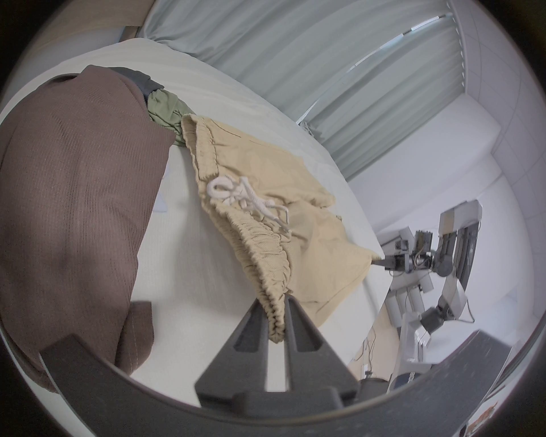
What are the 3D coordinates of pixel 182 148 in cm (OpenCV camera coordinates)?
(-15.1, -11.8, 20.9)

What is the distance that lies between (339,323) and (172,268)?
0.316m

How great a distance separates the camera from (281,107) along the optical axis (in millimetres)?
1079

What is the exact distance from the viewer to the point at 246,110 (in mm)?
489

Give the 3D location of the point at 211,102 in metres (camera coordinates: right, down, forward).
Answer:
(-0.180, -0.340, 0.344)

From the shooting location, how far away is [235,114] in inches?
16.03

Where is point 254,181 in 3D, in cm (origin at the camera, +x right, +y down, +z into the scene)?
(-3.2, -6.2, 24.3)

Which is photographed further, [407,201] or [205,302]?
[407,201]

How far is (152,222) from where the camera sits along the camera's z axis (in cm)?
13.4

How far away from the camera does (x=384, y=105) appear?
1.083 m

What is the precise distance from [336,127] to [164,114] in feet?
5.360

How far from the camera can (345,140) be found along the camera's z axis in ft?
4.905

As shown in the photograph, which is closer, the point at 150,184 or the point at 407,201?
the point at 150,184

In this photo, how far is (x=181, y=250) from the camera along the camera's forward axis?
5.69 inches

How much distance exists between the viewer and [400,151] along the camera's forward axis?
5.080 ft

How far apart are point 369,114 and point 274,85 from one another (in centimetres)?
106.4

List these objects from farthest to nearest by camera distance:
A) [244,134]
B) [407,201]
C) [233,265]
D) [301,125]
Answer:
1. [407,201]
2. [301,125]
3. [244,134]
4. [233,265]

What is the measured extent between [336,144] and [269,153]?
157.3cm

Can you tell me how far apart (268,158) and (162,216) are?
0.880 feet

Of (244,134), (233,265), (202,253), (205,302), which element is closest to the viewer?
(205,302)

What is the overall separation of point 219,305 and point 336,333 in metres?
0.241

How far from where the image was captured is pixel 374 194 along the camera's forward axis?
184.9 centimetres

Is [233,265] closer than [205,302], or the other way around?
[205,302]
